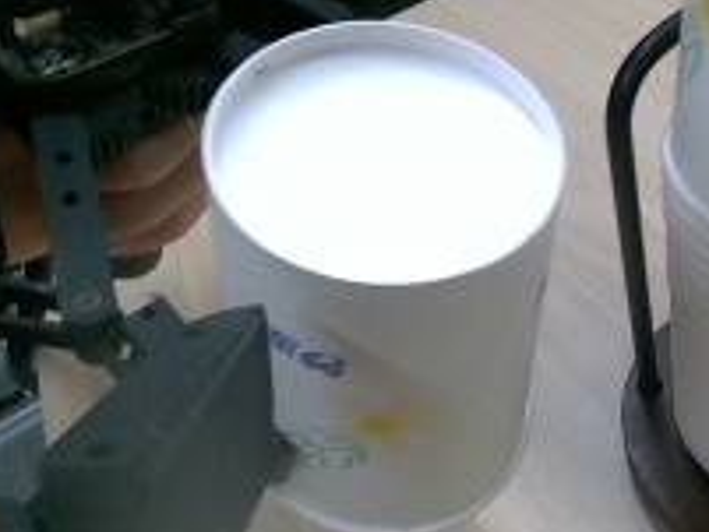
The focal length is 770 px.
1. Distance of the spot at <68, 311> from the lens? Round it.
15 cm
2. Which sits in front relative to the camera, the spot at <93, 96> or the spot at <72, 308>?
the spot at <72, 308>
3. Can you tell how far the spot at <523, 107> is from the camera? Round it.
12 cm
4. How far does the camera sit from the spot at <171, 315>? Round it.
15 cm
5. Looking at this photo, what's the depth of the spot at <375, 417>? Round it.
12 cm
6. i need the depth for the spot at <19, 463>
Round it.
127 cm
